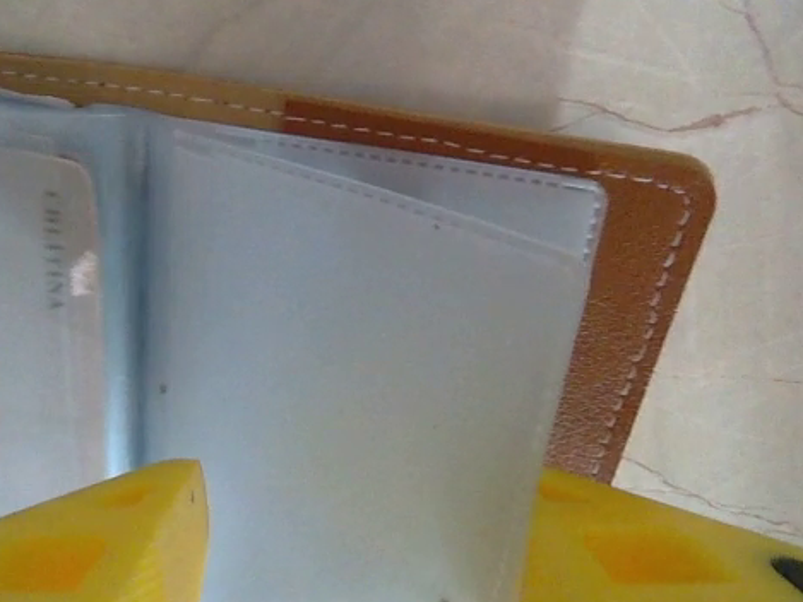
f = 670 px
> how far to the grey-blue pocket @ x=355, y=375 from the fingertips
1.7 cm
